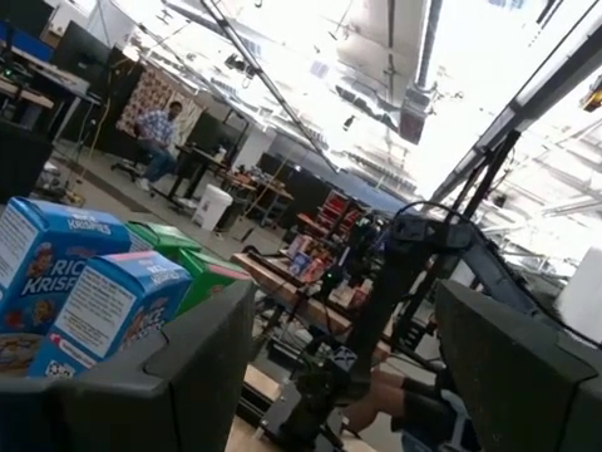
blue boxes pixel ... (29, 295)
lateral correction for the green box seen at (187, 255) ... Left
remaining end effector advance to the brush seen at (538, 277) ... No brush in this image
